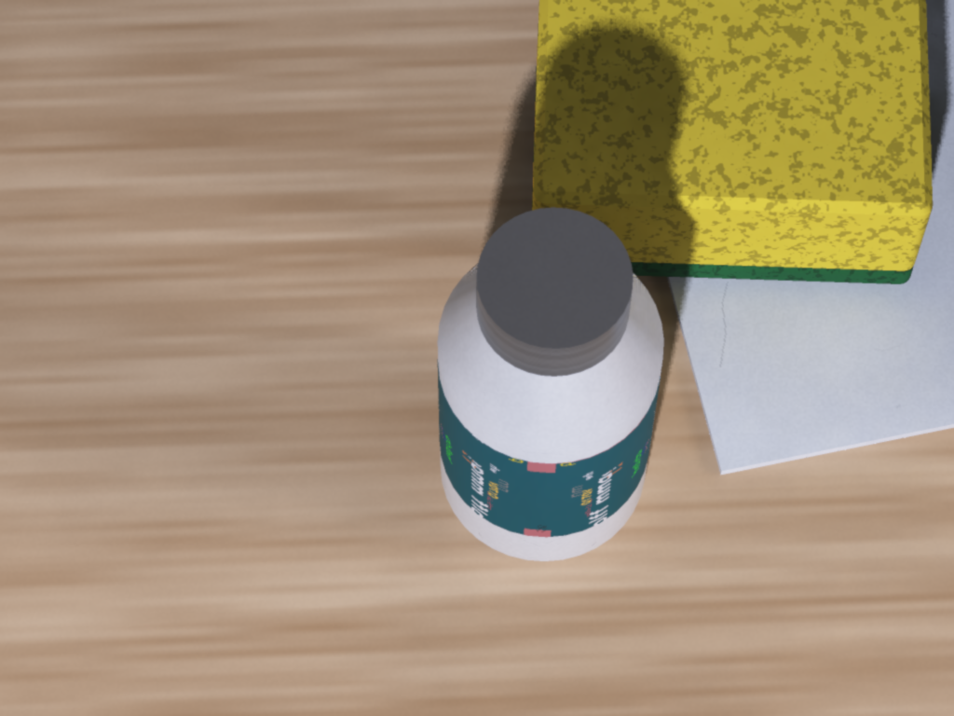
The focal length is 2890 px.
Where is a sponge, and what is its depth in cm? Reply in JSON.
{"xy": [740, 133], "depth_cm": 63.0}
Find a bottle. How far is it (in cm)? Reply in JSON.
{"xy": [548, 387], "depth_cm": 56.2}
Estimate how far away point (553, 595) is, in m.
0.627
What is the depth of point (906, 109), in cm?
63.2
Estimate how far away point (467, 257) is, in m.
0.661
